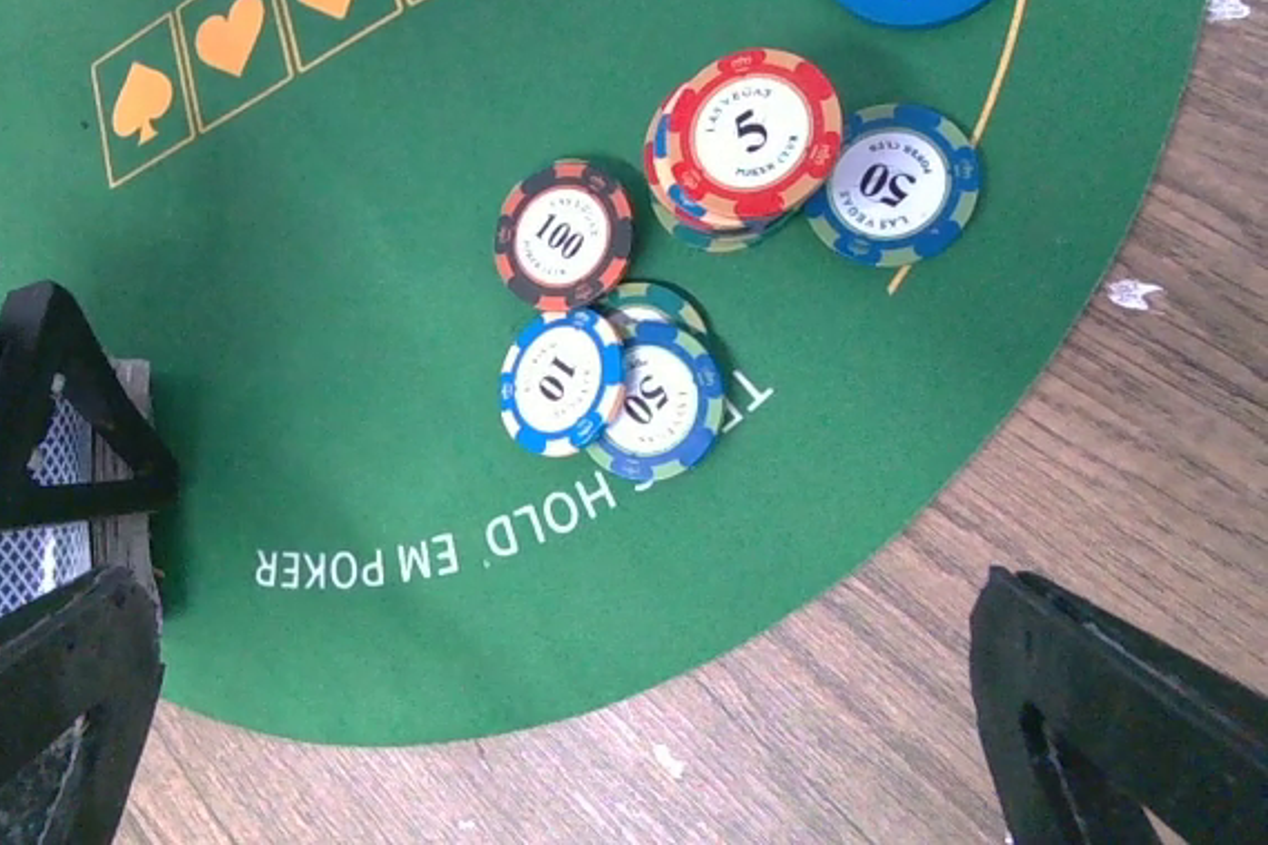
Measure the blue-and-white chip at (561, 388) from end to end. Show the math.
Real span ≈ 3.7 cm
Edges: (561, 315), (561, 455)
Span in the image = 455 - 315 = 140 px
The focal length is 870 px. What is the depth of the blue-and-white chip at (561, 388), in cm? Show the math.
Distance = focal length × real span / span in the image = 870 × 3.7 / 140 = 23.0 cm
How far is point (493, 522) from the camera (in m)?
0.24
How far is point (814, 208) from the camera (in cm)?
21.3
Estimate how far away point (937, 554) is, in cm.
19.5
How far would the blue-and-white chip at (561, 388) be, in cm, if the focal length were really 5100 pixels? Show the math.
Distance = focal length × real span / span in the image = 5100 × 3.7 / 140 = 134.8 cm
